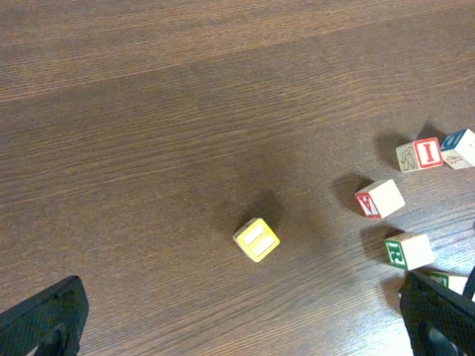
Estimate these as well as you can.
### Listing them right to left as the camera sees them, which should I name first, the yellow-bordered block @ <255, 237> or the red-bordered block @ <427, 146>?
the red-bordered block

### Viewed upside down, would the yellow-bordered block @ <255, 237> look higher in the photo than the red-bordered block @ <427, 146>?
yes

### Suppose a caption reads 'the red-bordered block @ <427, 146> appears on the right side of the yellow-bordered block @ <255, 237>'. Is the caption correct?
yes

### In top-left-origin pixel coordinates, is the y of the yellow-bordered block @ <255, 237> minus the y of the red-bordered block @ <427, 146> positive or negative?
positive

